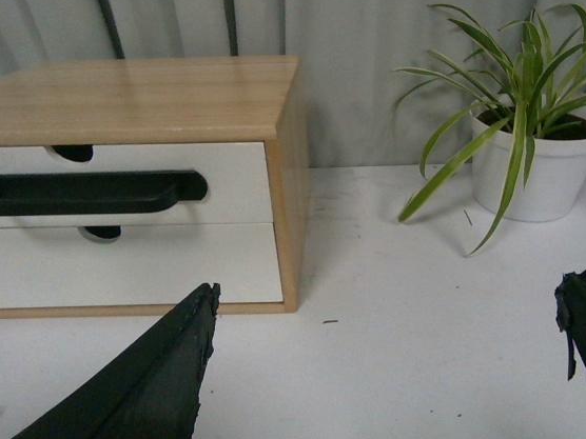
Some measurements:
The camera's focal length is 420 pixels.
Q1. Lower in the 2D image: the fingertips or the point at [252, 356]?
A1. the point at [252, 356]

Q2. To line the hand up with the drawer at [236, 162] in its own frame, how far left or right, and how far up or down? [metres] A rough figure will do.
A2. 0.09 m to the left and 0.08 m down

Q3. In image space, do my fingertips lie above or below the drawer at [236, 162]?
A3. below

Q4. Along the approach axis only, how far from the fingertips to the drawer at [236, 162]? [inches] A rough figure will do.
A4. 9 in

